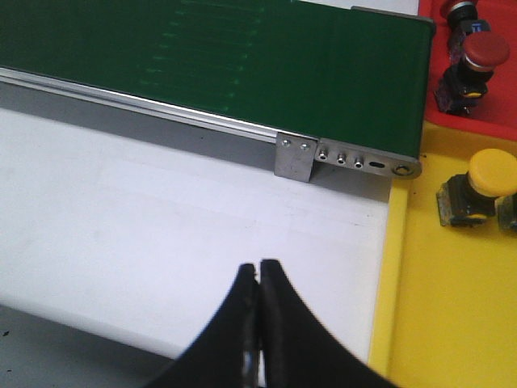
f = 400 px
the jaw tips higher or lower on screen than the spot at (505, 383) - Higher.
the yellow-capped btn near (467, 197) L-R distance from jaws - 161 mm right.
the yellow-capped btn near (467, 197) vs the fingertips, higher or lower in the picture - Higher.
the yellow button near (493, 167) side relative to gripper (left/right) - Right.
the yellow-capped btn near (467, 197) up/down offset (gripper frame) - 49 mm down.
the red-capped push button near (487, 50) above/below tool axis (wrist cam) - 58 mm up.
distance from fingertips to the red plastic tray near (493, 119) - 379 mm.
